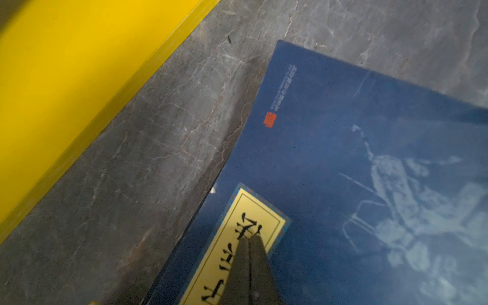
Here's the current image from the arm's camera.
1. Q: how far are the fingertips from the yellow title label near (x=249, y=218)?
1.6 cm.
